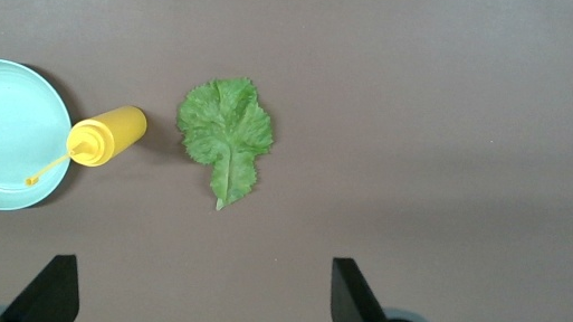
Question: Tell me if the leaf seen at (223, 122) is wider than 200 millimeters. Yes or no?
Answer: No.

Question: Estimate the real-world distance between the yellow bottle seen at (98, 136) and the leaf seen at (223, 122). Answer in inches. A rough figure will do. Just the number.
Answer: 7

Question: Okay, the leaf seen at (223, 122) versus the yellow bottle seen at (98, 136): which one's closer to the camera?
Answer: yellow bottle

